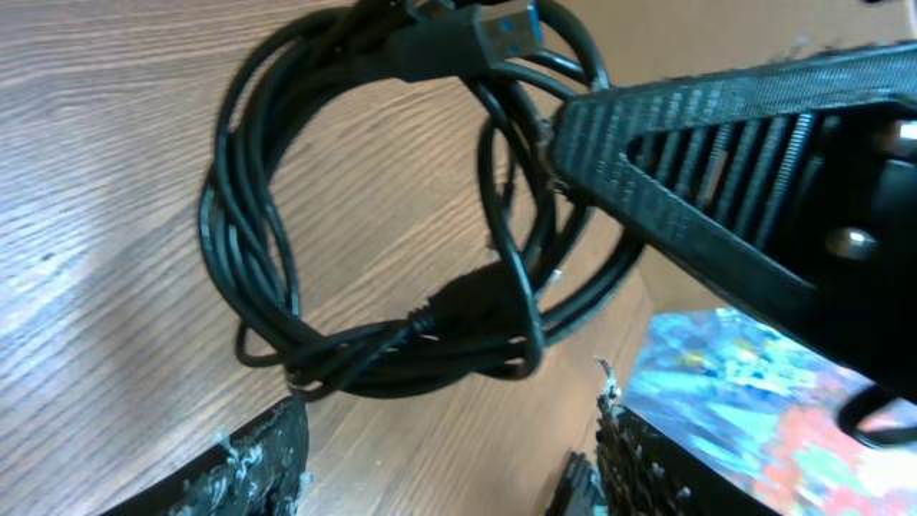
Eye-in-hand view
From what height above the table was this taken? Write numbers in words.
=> fourteen inches
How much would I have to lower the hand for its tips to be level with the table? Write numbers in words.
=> eleven inches
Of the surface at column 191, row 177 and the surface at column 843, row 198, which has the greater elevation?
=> the surface at column 843, row 198
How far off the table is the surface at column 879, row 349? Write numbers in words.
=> fourteen inches
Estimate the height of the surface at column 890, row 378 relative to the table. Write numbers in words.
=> fourteen inches
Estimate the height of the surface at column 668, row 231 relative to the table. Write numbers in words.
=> thirteen inches
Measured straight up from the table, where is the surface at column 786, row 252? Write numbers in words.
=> thirteen inches
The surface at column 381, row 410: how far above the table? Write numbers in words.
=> zero inches
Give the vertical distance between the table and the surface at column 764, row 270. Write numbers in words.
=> thirteen inches
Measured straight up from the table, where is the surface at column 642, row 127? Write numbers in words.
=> thirteen inches
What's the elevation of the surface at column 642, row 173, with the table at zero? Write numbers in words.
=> thirteen inches
